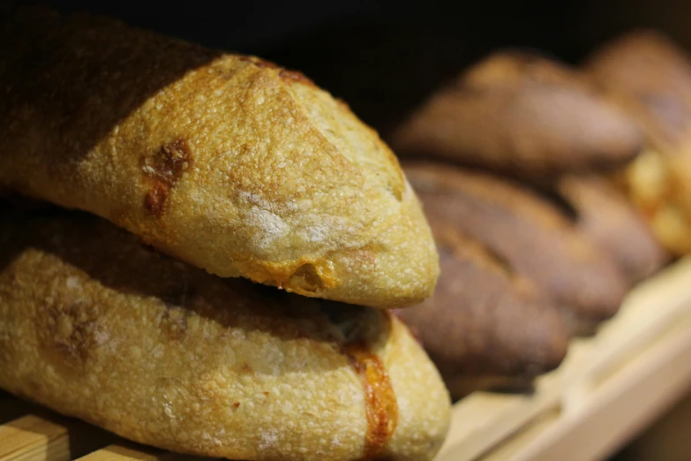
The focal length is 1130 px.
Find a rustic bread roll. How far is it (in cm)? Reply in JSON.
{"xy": [521, 120], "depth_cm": 62.5}
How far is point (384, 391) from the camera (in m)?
0.437
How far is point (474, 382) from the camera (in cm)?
53.9
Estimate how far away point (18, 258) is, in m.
0.449
